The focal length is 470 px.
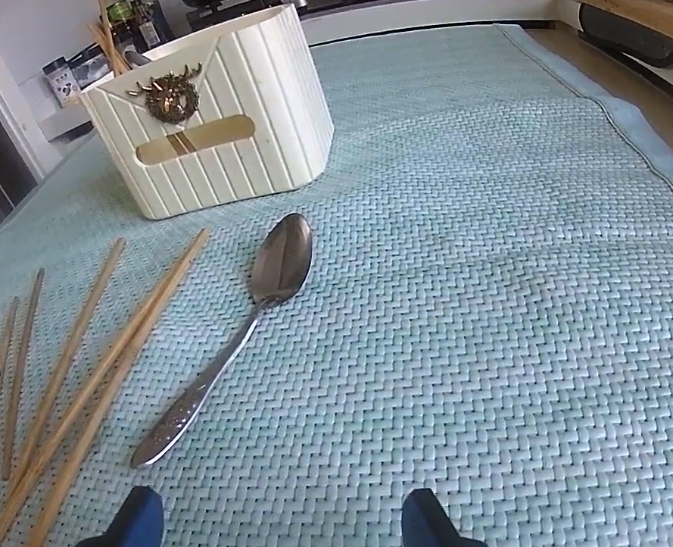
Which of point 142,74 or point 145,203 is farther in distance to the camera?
point 145,203

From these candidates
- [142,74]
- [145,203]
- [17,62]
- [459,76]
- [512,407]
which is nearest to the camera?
[512,407]

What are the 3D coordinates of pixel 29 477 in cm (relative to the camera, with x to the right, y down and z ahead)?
(-15.1, 9.5, 17.7)

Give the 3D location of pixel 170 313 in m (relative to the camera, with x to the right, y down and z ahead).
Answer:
(-0.096, 0.021, 0.258)

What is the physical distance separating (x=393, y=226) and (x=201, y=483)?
178 millimetres

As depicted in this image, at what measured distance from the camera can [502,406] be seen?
167 millimetres

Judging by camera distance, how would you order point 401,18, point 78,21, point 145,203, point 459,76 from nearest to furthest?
1. point 145,203
2. point 459,76
3. point 401,18
4. point 78,21

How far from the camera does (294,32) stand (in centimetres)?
32.2

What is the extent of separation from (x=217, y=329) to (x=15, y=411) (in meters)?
0.143

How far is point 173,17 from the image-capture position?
1.197 metres

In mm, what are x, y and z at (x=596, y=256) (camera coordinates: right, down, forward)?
(137, -15, 219)

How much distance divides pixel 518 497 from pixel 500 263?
0.124 meters

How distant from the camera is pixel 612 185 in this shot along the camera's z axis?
0.269m

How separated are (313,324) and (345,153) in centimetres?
19.7

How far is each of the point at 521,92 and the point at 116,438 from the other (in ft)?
1.465

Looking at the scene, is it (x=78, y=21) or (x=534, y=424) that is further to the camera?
(x=78, y=21)

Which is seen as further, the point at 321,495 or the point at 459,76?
the point at 459,76

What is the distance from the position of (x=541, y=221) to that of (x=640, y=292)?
0.074 m

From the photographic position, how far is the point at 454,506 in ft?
0.460

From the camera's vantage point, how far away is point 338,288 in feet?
0.797

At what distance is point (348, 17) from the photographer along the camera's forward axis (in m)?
0.704

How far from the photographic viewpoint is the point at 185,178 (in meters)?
0.337

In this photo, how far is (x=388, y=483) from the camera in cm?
15.3
